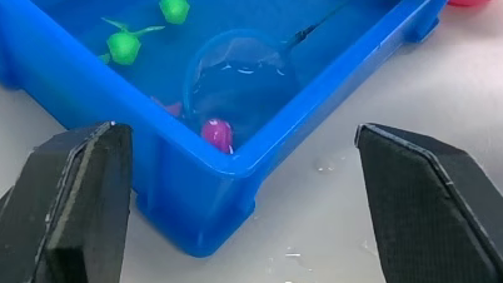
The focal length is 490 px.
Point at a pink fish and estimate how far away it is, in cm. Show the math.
Pixel: (215, 132)
Edges: (204, 122), (232, 142)
Size in pixels = √((232 - 204)² + (142 - 122)²) = 34 px
Actual size ≈ 1.7 cm
Distance = focal length × actual size / size in pixels = 490 × 1.7 / 34 = 24.5 cm
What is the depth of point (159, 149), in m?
0.186
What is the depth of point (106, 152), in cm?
7.4
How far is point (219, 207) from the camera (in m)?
0.198
